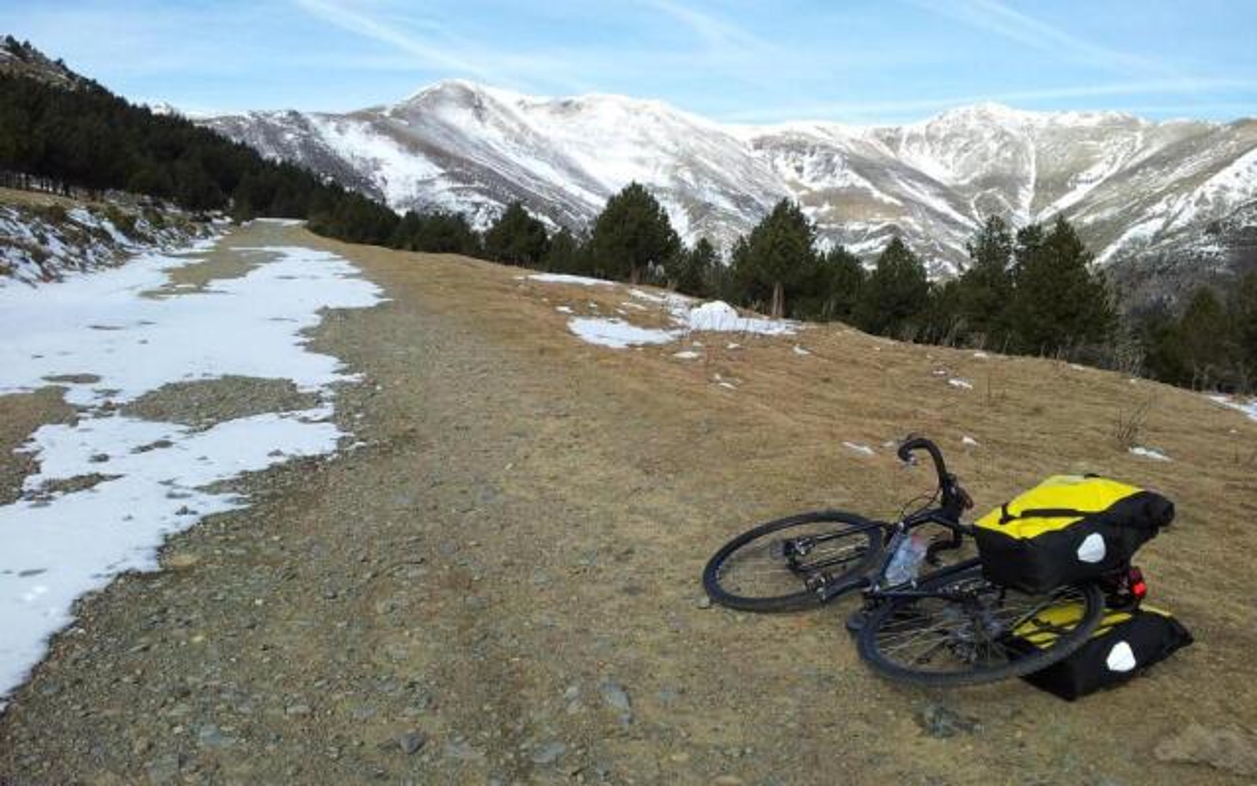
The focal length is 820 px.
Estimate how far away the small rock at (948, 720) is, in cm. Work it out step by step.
Endpoints: (920, 708), (974, 733)
Physical size ≈ 32.9 cm
Size in the image = √((974 − 920)² + (733 − 708)²) = 60 px
Depth = focal length × physical size ÷ size in the image = 820 × 32.9 ÷ 60 = 449.6 cm
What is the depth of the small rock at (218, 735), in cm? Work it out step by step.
Endpoints: (196, 734), (235, 737)
Physical size ≈ 20.7 cm
Size in the image = √((235 − 196)² + (737 − 734)²) = 39 px
Depth = focal length × physical size ÷ size in the image = 820 × 20.7 ÷ 39 = 435.2 cm
